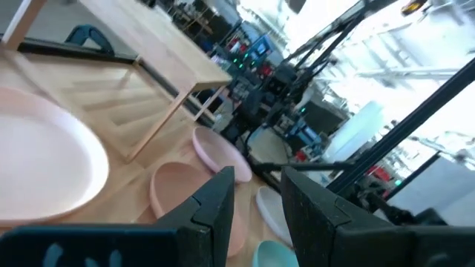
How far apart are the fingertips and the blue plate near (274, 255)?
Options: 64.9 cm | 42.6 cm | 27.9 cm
42.6 cm
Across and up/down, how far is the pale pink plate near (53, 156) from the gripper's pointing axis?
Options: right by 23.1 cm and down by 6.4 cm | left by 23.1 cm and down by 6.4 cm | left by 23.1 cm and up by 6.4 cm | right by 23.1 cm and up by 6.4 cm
left by 23.1 cm and down by 6.4 cm
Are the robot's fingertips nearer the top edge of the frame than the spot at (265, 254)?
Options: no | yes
yes
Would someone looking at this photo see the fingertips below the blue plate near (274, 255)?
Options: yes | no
no
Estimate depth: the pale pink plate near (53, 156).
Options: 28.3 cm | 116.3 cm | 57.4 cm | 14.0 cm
28.3 cm
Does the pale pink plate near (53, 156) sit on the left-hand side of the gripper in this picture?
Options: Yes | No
Yes
